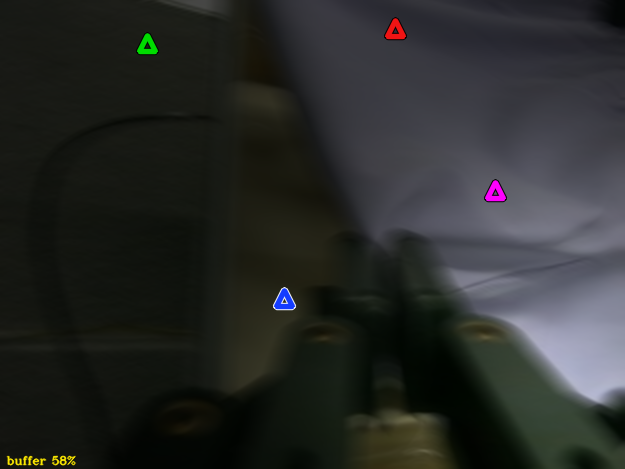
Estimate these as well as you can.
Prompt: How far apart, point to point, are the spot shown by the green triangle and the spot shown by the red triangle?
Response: 1.106 meters

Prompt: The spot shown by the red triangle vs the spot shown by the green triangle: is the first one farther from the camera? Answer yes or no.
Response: no

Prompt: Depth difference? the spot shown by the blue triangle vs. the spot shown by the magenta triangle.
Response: 0.070 meters

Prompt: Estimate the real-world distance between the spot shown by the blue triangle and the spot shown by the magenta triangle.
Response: 0.123 meters

